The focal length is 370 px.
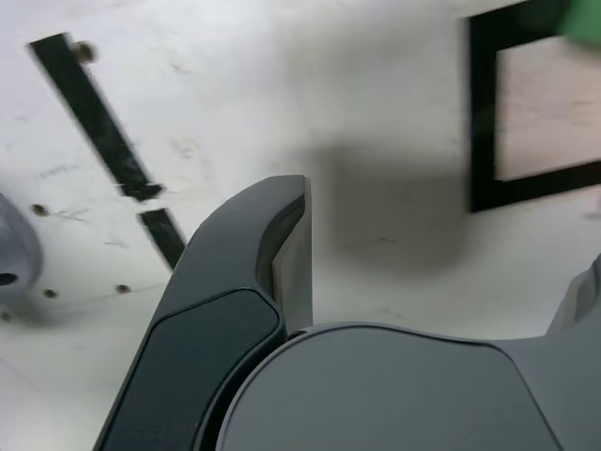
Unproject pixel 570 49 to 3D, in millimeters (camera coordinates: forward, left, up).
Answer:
(165, -124, 80)

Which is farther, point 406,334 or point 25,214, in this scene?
point 25,214

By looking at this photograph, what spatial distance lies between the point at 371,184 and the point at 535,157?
88 mm

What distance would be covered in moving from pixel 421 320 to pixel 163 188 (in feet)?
0.65

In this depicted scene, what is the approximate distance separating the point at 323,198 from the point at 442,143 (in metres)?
0.07

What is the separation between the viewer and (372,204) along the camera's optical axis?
0.21 metres

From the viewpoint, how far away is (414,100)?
178 mm

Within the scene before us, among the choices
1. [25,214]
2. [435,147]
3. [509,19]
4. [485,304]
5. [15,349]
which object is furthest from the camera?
[15,349]

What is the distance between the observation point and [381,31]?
0.530 ft

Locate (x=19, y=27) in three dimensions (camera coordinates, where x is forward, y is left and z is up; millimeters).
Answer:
(161, 123, 88)

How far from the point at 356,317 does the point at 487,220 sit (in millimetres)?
109

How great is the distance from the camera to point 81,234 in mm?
224

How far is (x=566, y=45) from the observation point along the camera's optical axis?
164 millimetres

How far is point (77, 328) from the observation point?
272mm

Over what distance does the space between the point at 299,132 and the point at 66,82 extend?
114 millimetres

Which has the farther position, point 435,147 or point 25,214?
point 25,214

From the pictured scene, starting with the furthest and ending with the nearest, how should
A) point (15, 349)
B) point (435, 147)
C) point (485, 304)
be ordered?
point (15, 349) > point (485, 304) > point (435, 147)

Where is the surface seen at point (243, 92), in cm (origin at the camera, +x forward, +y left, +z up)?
(17.7, 2.6, 6.4)

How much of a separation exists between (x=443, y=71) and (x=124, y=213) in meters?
0.19

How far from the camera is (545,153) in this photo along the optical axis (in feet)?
0.63

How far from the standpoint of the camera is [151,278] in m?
0.24

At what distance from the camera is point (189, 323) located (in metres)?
0.07

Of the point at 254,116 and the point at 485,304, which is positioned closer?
the point at 254,116
